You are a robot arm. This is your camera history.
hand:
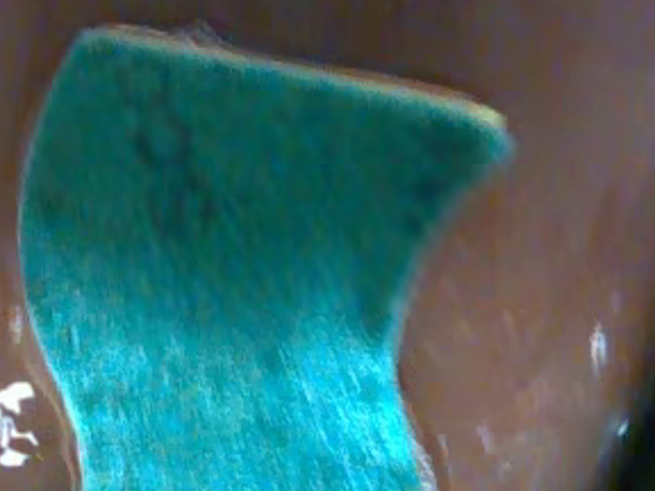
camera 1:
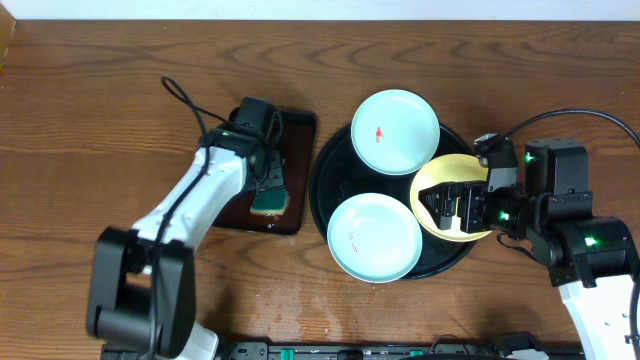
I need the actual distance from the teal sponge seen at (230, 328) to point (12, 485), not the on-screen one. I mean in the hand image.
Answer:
about 0.053 m
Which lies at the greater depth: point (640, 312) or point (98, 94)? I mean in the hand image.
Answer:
point (640, 312)
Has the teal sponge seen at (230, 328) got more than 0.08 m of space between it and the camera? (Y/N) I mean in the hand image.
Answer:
Y
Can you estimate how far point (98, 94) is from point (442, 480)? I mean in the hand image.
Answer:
about 0.099 m
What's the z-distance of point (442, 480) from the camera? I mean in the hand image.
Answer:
about 0.151 m
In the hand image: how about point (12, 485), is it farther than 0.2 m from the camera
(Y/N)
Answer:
N
